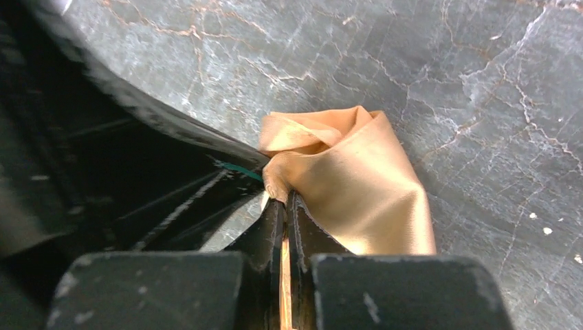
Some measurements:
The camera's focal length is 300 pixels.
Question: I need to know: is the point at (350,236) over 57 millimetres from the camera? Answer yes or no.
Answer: yes

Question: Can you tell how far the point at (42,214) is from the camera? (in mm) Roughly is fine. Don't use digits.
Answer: fifty-five millimetres

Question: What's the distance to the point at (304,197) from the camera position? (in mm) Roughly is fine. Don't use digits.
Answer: one hundred thirty-eight millimetres

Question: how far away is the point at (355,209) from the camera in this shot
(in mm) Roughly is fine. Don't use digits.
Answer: one hundred thirty-three millimetres

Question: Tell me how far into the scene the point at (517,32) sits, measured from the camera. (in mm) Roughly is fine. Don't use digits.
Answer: one hundred twenty-seven millimetres

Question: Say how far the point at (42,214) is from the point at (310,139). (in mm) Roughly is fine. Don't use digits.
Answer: ninety-nine millimetres

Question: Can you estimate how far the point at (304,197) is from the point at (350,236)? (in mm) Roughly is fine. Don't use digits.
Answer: twenty-eight millimetres

